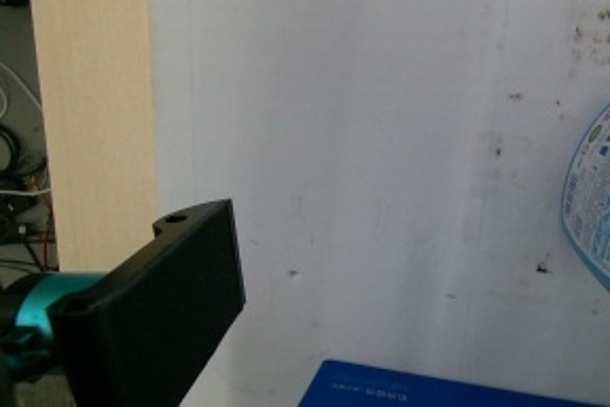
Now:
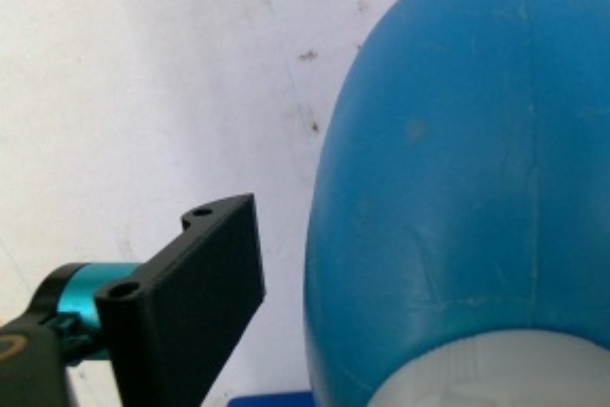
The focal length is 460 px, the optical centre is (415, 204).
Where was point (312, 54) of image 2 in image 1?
[519, 96]
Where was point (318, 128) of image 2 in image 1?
[502, 153]
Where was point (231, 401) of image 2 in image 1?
[326, 362]
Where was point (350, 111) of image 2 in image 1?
out of view
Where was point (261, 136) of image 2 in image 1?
[452, 146]
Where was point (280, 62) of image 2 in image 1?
[492, 95]
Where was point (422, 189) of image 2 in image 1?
out of view
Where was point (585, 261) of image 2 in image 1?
out of view
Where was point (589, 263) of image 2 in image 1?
out of view
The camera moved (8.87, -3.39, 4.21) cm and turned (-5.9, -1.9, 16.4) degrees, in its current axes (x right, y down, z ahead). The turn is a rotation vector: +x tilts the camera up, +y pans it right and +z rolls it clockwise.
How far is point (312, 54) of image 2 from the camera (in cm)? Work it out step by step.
Match in image 1: (519, 96)
Lens distortion: small
Without the rotation = (519, 96) rotated by (5.9, 1.9, -16.4) degrees = (496, 16)
Shift in x = 496 - 312 = 184 px
Pixels from centre = 496 - 415 = 81 px
Depth = (focal length × move right - pixels from centre × move ahead) / shift = (460 × 8.87 - 81 × 4.21) / 184 = (4080.2 - 341.01) / 184 = 3739.19 / 184 = 20.3 cm
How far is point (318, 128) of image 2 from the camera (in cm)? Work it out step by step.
Match in image 1: (502, 153)
Lens distortion: small
Without the rotation = (502, 153) rotated by (5.9, 1.9, -16.4) degrees = (494, 79)
Shift in x = 494 - 318 = 176 px
Pixels from centre = 494 - 415 = 79 px
Depth = (focal length × move right - pixels from centre × move ahead) / shift = (460 × 8.87 - 79 × 4.21) / 176 = (4080.2 - 332.59) / 176 = 3747.61 / 176 = 21.3 cm
